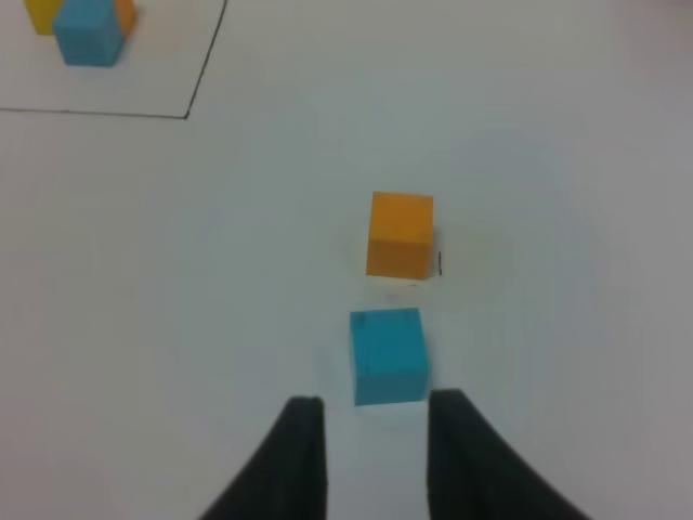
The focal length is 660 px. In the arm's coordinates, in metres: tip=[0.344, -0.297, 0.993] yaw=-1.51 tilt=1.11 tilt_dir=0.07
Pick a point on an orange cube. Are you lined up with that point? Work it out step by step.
Orange cube: pixel (402, 233)
Spot straight below the gripper: below the image
Error right in the image ≈ 0.037 m
Error up in the image ≈ 0.222 m
Image right, in the arm's axes = (cos(yaw), sin(yaw)) = (cos(-1.51), sin(-1.51)) = (0.061, -0.998)
Image up, in the arm's axes = (-sin(yaw), cos(yaw)) = (0.998, 0.061)
Move = error right × image right + error up × image up = 0.037 × (0.061, -0.998) + 0.222 × (0.998, 0.061) = (0.224, -0.023) m
New position = tip + move = (0.344, -0.297) + (0.224, -0.023) = (0.568, -0.320) m
Distance to move = √(0.224² + (-0.023)²) = 0.225 m
Lined up (within 0.02 m)? 0.225 ≥ 0.02, so no
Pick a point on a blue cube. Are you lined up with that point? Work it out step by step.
Blue cube: pixel (389, 355)
Spot straight below the gripper: below the image
Error right in the image ≈ 0.024 m
Error up in the image ≈ 0.139 m
Image right, in the arm's axes = (cos(yaw), sin(yaw)) = (cos(-1.51), sin(-1.51)) = (0.061, -0.998)
Image up, in the arm's axes = (-sin(yaw), cos(yaw)) = (0.998, 0.061)
Move = error right × image right + error up × image up = 0.024 × (0.061, -0.998) + 0.139 × (0.998, 0.061) = (0.140, -0.015) m
New position = tip + move = (0.344, -0.297) + (0.140, -0.015) = (0.484, -0.312) m
Distance to move = √(0.140² + (-0.015)²) = 0.141 m
Lined up (within 0.02 m)? 0.141 ≥ 0.02, so no
